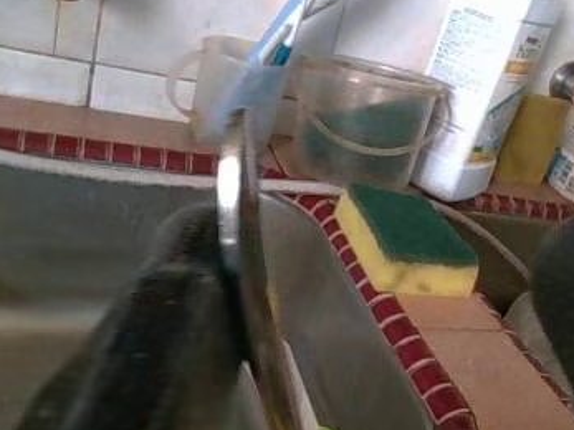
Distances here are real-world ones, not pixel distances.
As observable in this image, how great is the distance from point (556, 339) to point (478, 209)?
0.511m

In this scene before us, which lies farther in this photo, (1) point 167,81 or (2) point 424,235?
(1) point 167,81

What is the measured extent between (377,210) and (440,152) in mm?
132

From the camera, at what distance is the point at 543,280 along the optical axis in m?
0.100

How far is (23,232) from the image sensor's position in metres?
0.490

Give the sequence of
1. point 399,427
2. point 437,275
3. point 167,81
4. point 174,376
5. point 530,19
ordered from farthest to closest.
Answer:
point 167,81, point 530,19, point 437,275, point 399,427, point 174,376

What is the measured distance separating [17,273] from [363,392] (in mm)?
273

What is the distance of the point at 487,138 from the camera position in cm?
53.7

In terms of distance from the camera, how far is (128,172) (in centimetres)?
47.1

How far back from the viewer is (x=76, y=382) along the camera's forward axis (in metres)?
0.067

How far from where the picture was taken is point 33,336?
516mm

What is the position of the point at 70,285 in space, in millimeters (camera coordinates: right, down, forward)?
(-162, 53, 521)

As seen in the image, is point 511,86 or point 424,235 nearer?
point 424,235

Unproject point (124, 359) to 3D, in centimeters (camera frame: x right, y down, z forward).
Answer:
(-1.6, 1.4, 6.8)

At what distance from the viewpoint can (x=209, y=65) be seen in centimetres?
50.1

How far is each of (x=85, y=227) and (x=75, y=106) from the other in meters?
0.103

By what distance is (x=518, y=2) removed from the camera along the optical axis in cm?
48.4

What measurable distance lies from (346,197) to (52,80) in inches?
9.76

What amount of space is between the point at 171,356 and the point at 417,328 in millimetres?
327

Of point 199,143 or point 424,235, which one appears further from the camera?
point 199,143

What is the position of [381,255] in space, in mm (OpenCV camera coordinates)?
(58, 24, 402)

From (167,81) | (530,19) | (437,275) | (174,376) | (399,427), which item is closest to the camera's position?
(174,376)

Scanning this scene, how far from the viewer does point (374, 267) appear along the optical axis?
16.04 inches
